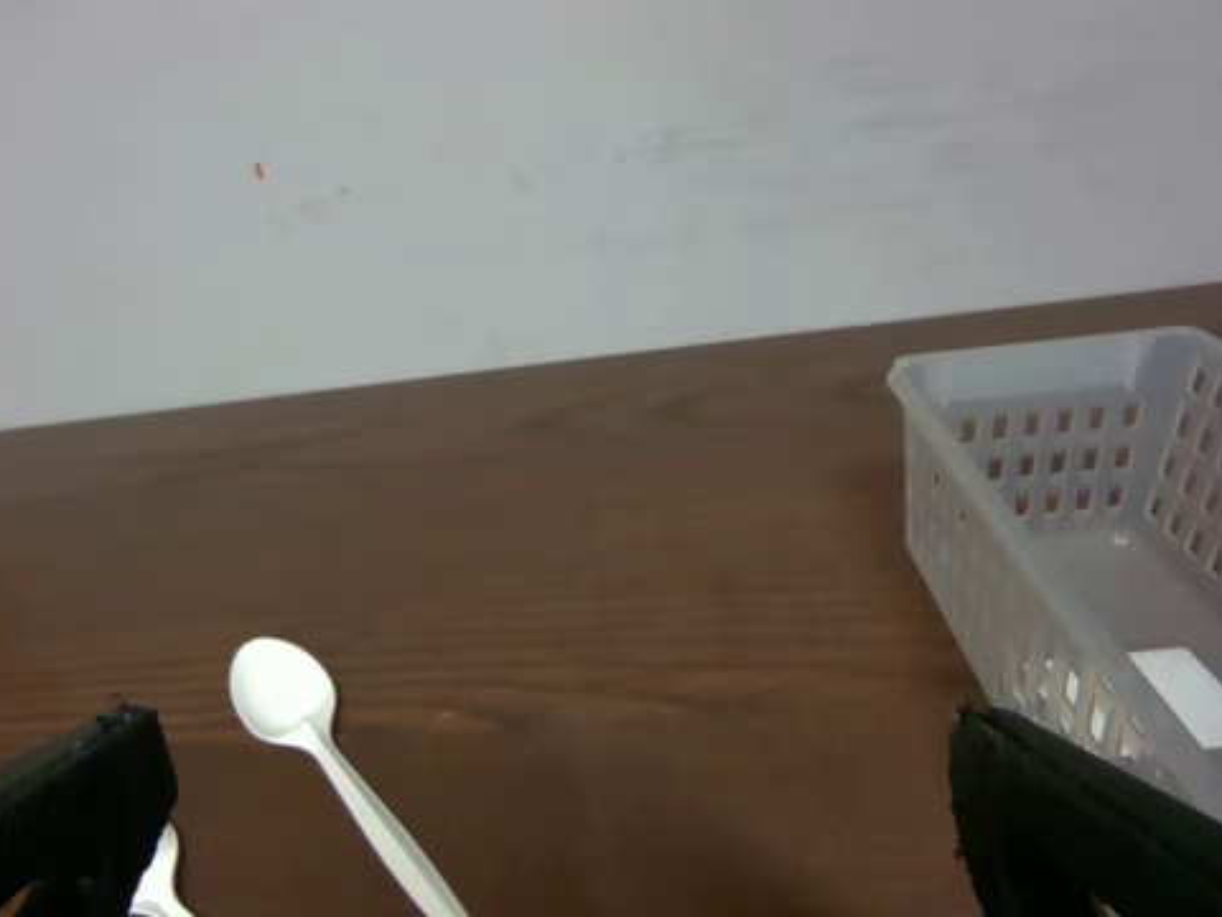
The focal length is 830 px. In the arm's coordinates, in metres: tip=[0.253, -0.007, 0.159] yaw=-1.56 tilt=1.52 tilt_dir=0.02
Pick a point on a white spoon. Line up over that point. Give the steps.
White spoon: at (281, 689)
Where the gripper would land: below the picture
Error right in the picture ≈ -0.130 m
Error up in the picture ≈ 0.183 m
Picture right, in the arm's axes = (cos(yaw), sin(yaw)) = (cos(-1.56), sin(-1.56)) = (0.011, -1.000)
Picture up, in the arm's axes = (-sin(yaw), cos(yaw)) = (1.000, 0.011)
Move = error right * picture right + error up * picture up = -0.130 * (0.011, -1.000) + 0.183 * (1.000, 0.011) = (0.182, 0.132) m
Target = tip + move = (0.253, -0.007) + (0.182, 0.132) = (0.435, 0.125) m
Distance to move = sqrt(0.182^2 + 0.132^2) = 0.225 m
Lined up already (within 0.02 m)? 0.225 >= 0.02, so no
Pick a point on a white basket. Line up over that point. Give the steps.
White basket: at (1136, 500)
Where the gripper would land: below the picture
Error right in the picture ≈ 0.241 m
Error up in the picture ≈ 0.238 m
Picture right, in the arm's axes = (cos(yaw), sin(yaw)) = (cos(-1.56), sin(-1.56)) = (0.011, -1.000)
Picture up, in the arm's axes = (-sin(yaw), cos(yaw)) = (1.000, 0.011)
Move = error right * picture right + error up * picture up = 0.241 * (0.011, -1.000) + 0.238 * (1.000, 0.011) = (0.241, -0.238) m
Target = tip + move = (0.253, -0.007) + (0.241, -0.238) = (0.494, -0.245) m
Distance to move = sqrt(0.241^2 + (-0.238)^2) = 0.339 m
Lined up already (within 0.02 m)? 0.339 >= 0.02, so no
